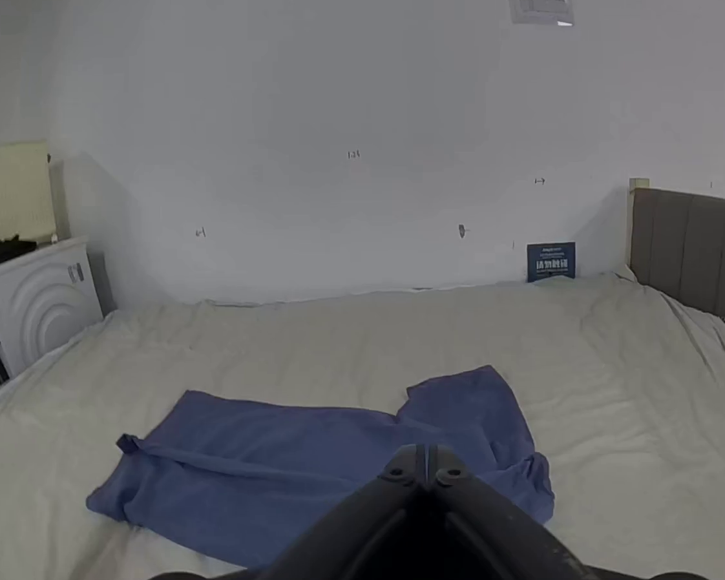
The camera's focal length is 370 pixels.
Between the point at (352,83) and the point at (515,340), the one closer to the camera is the point at (515,340).
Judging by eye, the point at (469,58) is 1002 mm from the camera.
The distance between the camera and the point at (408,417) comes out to 521 mm.
